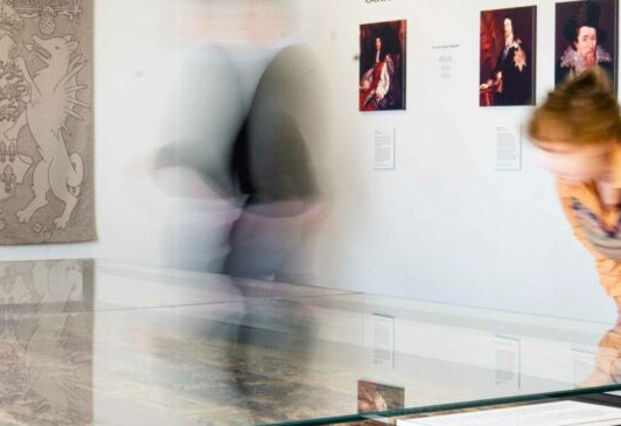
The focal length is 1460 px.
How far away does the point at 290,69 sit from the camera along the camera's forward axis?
7.64m

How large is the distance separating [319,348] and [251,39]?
16.8ft

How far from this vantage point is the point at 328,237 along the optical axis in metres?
7.40

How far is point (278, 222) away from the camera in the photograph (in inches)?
304

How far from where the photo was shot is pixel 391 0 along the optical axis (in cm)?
702

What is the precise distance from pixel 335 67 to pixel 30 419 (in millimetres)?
5414

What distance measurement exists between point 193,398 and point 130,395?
107mm

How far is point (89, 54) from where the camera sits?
8.06m

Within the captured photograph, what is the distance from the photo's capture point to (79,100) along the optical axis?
8.02 m

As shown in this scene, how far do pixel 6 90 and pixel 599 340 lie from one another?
5230 mm

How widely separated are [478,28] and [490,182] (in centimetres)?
68

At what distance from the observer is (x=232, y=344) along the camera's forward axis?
3.00 metres

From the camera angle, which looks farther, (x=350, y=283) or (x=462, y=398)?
(x=350, y=283)

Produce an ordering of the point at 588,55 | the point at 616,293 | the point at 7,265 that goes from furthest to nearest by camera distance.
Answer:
the point at 588,55 > the point at 7,265 > the point at 616,293

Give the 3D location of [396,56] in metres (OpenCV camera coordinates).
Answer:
(0.40, -0.74, 6.97)

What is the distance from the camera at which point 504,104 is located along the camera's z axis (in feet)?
20.9

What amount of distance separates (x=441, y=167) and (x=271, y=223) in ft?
4.37

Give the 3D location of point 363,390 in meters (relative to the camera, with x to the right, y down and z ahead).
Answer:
(0.09, 0.29, 2.40)

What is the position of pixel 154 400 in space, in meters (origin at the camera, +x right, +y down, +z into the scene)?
(-0.24, 0.29, 2.27)

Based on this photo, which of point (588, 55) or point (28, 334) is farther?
point (588, 55)

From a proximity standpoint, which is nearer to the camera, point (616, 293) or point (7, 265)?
point (616, 293)

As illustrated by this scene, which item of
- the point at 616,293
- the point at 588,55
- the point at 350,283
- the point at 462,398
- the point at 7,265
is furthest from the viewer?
the point at 350,283

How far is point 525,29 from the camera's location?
627 centimetres
